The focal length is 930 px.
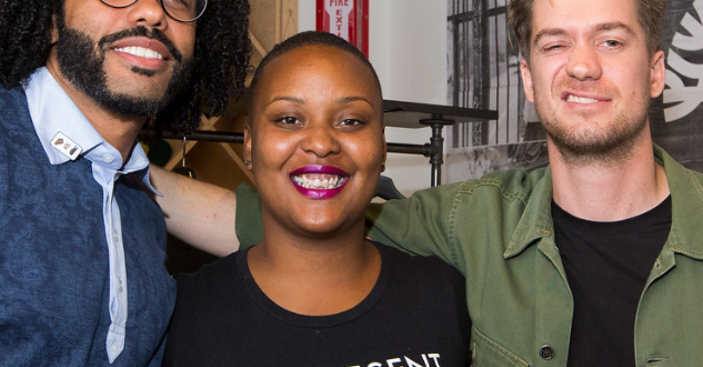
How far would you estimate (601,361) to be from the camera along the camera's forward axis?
60.9 inches

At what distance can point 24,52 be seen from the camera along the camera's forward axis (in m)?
1.57

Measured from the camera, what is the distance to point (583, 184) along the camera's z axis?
164 centimetres

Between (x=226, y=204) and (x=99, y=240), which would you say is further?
(x=226, y=204)

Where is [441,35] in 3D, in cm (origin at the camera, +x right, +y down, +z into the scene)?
(37, -62, 386)

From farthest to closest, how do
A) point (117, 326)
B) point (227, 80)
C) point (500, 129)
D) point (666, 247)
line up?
point (500, 129) > point (227, 80) > point (666, 247) > point (117, 326)

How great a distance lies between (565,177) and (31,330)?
0.94 m

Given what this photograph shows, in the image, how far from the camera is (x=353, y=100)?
5.03ft

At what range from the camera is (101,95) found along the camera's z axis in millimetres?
1424

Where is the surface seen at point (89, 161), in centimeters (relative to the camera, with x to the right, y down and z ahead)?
(-39, -3, 138)

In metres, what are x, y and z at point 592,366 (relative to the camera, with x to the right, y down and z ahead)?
(0.40, 0.30, 1.55)

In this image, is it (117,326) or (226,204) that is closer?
(117,326)

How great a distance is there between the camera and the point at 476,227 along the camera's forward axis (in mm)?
1720

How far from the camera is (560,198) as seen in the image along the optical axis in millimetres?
1687

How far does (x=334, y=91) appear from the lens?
1523 mm

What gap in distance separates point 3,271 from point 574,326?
0.92m

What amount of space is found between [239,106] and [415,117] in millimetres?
728

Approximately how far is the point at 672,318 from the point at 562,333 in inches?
6.9

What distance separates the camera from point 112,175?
4.54ft

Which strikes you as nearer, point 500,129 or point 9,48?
point 9,48

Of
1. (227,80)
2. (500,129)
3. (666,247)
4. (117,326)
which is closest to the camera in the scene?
(117,326)

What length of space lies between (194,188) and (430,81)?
2.21 m

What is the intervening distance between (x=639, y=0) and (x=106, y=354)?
1093 millimetres
